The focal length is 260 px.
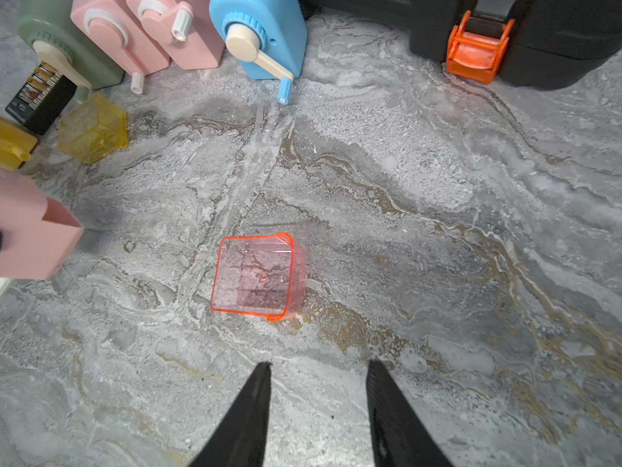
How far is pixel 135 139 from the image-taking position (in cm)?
30.2

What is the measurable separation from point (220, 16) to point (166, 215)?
0.551 feet

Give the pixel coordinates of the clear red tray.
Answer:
(258, 276)

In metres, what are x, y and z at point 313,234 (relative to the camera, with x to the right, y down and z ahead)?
(0.002, 0.001, 0.212)

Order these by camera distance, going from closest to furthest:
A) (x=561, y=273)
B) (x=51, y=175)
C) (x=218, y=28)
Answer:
1. (x=561, y=273)
2. (x=218, y=28)
3. (x=51, y=175)

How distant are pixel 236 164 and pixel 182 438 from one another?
0.211 metres

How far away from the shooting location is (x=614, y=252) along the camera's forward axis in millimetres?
153

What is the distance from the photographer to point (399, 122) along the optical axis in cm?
21.7

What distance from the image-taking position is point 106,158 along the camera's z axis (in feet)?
1.004

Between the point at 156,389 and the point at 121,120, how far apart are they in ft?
0.877

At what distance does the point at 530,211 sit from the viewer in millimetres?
172

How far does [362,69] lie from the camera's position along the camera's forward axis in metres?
0.242

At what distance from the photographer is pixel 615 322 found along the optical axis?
0.478 ft

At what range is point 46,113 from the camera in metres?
0.345

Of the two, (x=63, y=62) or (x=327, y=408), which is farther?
(x=63, y=62)

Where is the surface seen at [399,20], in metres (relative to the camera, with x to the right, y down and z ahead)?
(0.070, -0.157, 0.202)

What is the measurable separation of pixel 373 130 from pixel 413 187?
6.0 cm

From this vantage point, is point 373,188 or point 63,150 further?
point 63,150
